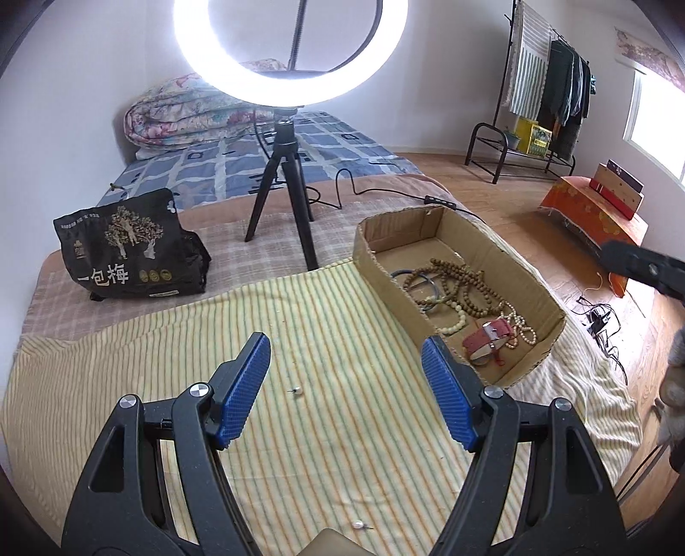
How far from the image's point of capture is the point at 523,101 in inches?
50.25

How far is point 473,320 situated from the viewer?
0.298m

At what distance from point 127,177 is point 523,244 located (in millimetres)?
1695

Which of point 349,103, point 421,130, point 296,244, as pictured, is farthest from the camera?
point 421,130

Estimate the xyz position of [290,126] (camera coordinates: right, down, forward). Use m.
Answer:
(-0.063, -0.170, 0.277)

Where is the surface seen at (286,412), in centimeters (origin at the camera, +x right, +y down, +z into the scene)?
(-5.2, 13.2, 21.5)

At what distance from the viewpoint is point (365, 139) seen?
36.26 inches

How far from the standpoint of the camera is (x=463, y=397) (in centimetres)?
7.2

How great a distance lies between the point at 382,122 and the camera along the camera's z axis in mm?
1582

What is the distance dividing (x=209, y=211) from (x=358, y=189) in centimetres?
31.0

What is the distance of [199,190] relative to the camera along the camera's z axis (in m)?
0.549

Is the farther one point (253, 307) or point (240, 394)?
point (253, 307)

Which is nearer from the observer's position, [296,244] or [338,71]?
[338,71]

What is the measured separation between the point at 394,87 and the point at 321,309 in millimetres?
1705

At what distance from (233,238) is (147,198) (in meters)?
0.184

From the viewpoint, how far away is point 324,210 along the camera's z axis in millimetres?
473

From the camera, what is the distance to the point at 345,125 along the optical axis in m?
1.102

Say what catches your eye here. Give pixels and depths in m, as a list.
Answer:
- striped cloth [171, 355]: 0.240 m
